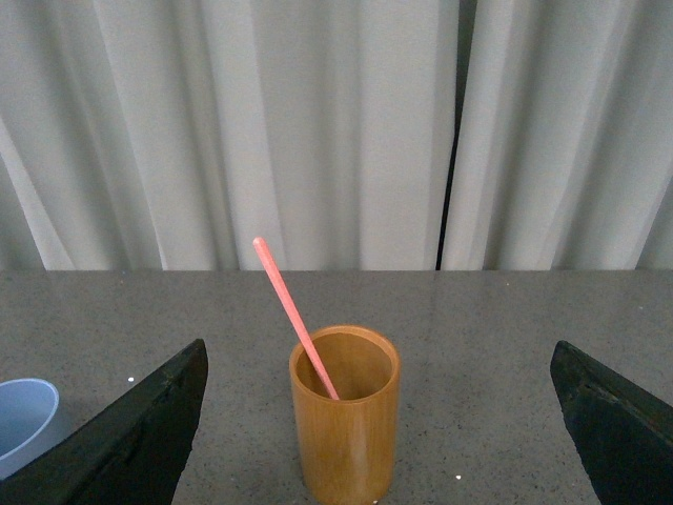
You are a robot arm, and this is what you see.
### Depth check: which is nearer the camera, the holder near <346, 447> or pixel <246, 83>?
the holder near <346, 447>

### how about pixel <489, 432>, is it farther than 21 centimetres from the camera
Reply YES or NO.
YES

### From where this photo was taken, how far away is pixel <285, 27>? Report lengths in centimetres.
approximately 48.9 centimetres

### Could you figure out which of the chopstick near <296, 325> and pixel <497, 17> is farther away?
pixel <497, 17>

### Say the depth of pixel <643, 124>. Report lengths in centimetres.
approximately 56.6 centimetres

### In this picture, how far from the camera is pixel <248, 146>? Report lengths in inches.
approximately 22.2 inches

